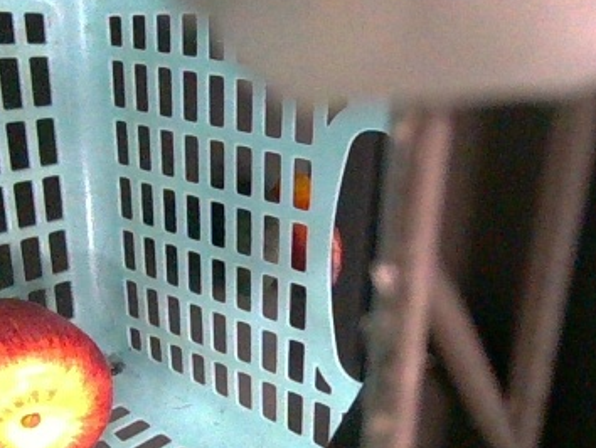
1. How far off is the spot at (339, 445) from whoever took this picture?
8.1 cm
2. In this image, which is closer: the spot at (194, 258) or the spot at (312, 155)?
The spot at (312, 155)
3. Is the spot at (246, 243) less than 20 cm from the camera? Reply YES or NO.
NO
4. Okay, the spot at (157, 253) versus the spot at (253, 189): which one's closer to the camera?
The spot at (253, 189)
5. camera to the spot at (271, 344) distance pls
29.4 cm
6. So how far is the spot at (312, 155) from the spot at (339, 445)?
17.9 cm
